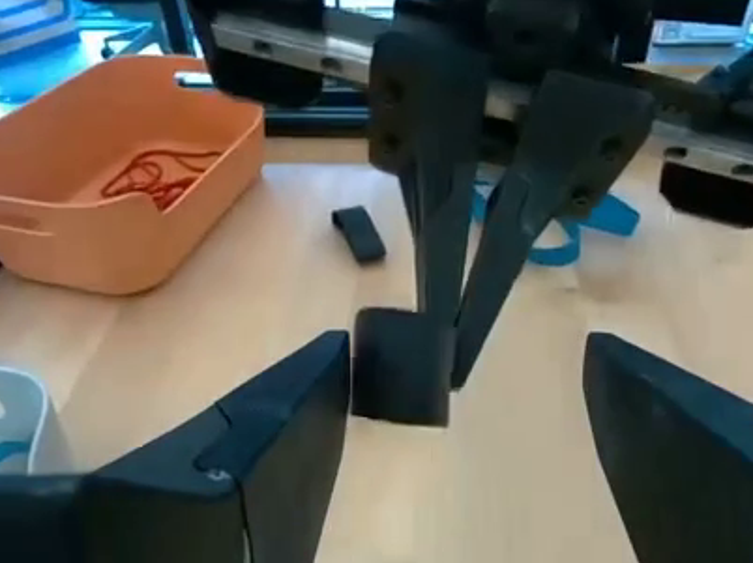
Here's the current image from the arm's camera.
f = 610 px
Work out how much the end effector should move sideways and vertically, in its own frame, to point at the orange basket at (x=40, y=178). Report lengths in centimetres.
27.6 centimetres to the left; 4.1 centimetres down

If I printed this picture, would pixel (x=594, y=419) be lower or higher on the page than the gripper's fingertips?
lower

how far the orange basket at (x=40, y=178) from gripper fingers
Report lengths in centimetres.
roughly 42.2 centimetres

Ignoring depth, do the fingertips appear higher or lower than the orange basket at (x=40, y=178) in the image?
lower

